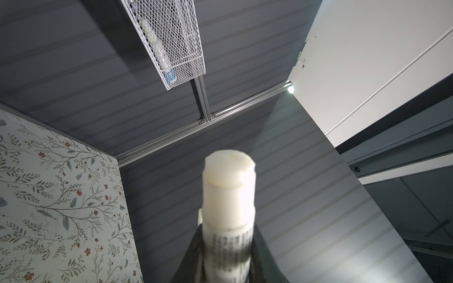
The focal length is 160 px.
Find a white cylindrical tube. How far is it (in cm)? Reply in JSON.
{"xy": [228, 172], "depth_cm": 6.4}
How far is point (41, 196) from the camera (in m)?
0.357
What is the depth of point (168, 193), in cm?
70.1
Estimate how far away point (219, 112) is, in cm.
80.1
